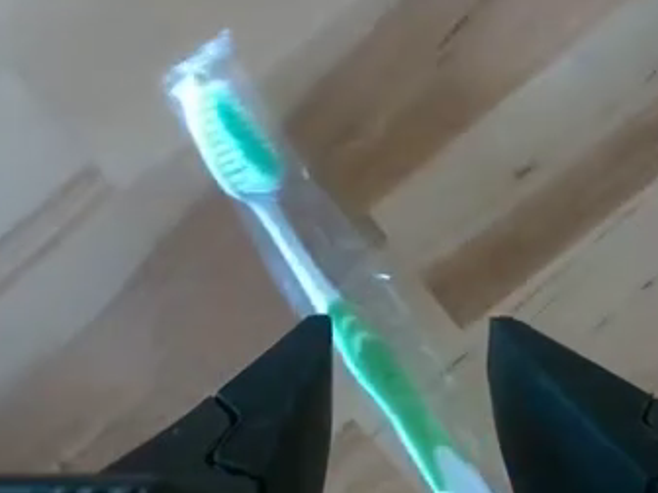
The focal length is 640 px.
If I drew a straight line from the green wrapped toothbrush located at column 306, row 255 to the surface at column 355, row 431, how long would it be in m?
~0.056 m.
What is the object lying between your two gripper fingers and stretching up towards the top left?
A wrapped toothbrush
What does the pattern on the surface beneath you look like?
It has wood-grain planks in lighter and darker brown tones with a few small dark streaks.
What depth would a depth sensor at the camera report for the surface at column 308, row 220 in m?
~0.179 m.
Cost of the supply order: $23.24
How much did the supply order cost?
The supply order cost $23.24.
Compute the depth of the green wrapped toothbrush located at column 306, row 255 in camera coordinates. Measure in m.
~0.178 m.
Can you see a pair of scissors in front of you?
No, there are no scissors.
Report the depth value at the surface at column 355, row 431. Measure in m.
~0.190 m.
